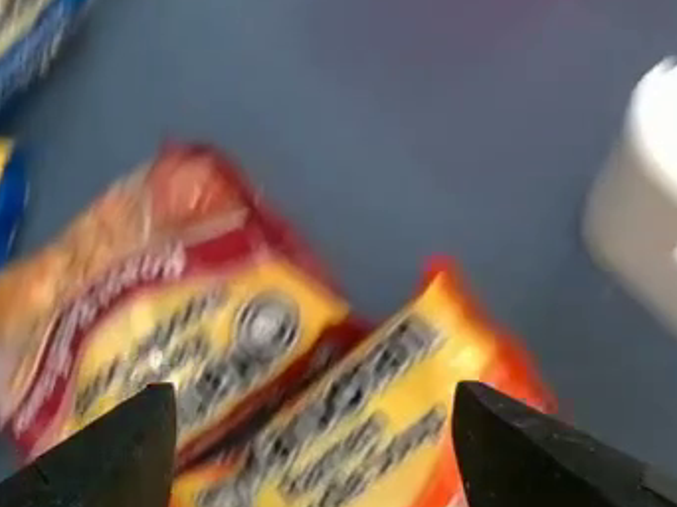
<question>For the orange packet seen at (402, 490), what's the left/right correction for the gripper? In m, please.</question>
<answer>Right by 0.029 meters</answer>
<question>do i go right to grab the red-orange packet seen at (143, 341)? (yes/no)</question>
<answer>No</answer>
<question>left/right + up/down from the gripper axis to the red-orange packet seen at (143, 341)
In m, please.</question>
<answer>Left by 0.055 meters, then down by 0.034 meters</answer>
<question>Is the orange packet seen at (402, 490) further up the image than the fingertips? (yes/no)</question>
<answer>No</answer>
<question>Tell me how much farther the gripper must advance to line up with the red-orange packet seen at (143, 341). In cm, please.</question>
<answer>Approx. 10.9 centimeters</answer>
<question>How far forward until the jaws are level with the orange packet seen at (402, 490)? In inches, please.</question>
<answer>Approx. 2.6 inches</answer>
